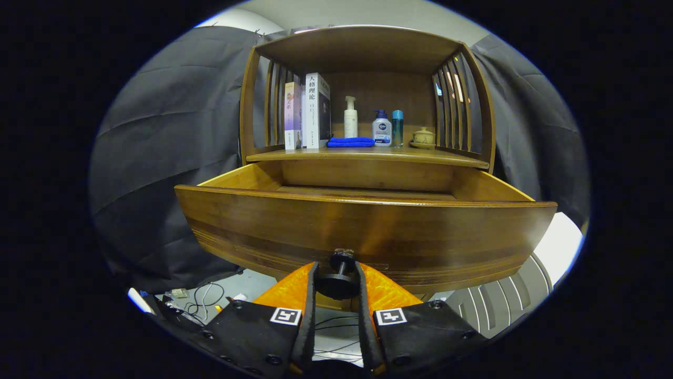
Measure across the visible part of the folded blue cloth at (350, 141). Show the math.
True size ≈ 13.9 cm
Edge pixels: (327, 142), (375, 141)
Size in pixels = sqrt((375 - 327)^2 + (142 - 141)^2) = 48 px
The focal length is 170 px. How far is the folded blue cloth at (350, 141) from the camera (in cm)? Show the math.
Distance from the camera = focal length * true size / size in pixels = 170 * 13.9 / 48 = 49.2 cm
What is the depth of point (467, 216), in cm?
12.0
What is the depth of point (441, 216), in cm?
12.4
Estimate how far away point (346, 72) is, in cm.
52.3
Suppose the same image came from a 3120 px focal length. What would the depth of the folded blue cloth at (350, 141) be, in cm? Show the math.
Distance from the camera = focal length * true size / size in pixels = 3120 * 13.9 / 48 = 903.5 cm
